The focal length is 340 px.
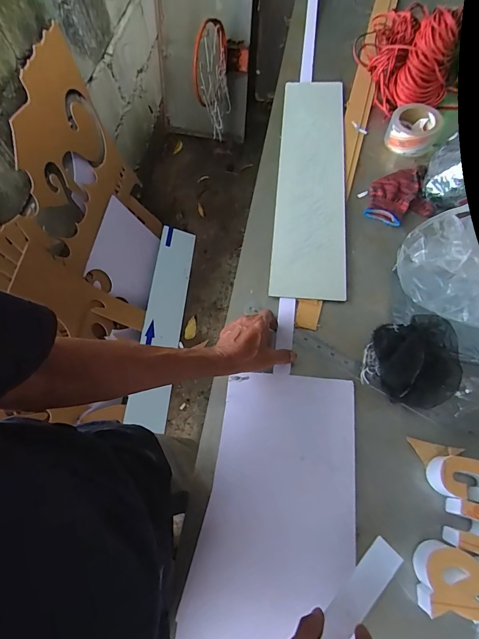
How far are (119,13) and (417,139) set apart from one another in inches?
52.07

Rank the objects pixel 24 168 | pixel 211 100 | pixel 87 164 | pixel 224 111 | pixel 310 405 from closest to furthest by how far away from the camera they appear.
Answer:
1. pixel 310 405
2. pixel 24 168
3. pixel 87 164
4. pixel 211 100
5. pixel 224 111

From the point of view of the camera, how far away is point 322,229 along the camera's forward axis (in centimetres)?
67.9

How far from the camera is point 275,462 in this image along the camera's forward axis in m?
0.53

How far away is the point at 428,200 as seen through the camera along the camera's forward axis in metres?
0.69

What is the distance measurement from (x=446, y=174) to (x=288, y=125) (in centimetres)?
35.8

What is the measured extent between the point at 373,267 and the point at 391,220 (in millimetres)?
116

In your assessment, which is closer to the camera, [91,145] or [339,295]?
[339,295]

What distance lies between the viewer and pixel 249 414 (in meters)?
0.56

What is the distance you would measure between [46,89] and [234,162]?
3.162 ft

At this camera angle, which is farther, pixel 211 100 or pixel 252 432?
pixel 211 100

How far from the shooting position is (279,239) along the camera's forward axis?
26.56 inches

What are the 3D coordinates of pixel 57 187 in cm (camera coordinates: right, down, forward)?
(-57.2, -41.5, 108.2)

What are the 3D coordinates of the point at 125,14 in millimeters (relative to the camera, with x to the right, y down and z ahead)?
(-461, -1233, 1394)

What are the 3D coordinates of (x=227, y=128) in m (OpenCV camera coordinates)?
(-0.065, -1.014, 1.830)

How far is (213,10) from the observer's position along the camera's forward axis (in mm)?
1645

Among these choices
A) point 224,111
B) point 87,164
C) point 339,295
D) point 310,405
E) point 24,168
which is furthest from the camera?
point 224,111

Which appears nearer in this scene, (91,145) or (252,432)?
(252,432)

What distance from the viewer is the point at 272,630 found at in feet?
1.45

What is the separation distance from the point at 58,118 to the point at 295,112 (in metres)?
0.76

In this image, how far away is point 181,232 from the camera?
5.321ft

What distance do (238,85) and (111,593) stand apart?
79.38 inches

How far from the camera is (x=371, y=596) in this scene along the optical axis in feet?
1.33
